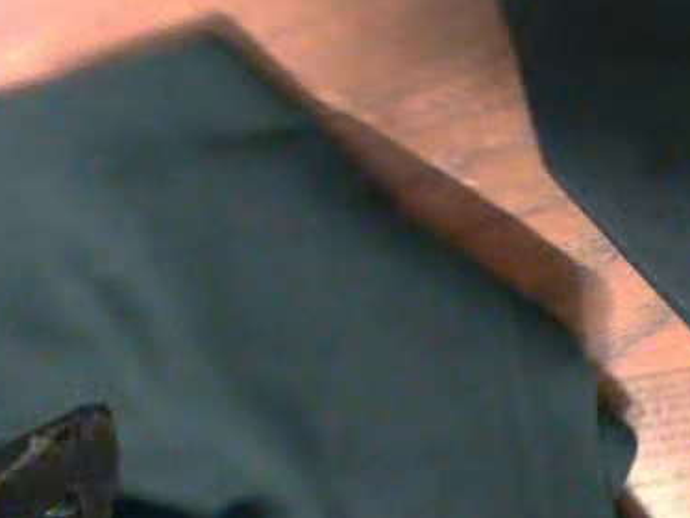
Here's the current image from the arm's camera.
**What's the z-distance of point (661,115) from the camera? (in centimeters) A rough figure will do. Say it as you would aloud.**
Fourteen centimetres

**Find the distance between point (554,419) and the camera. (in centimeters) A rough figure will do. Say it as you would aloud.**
Sixteen centimetres

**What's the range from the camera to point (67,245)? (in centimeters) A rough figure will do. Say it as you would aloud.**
Twenty centimetres

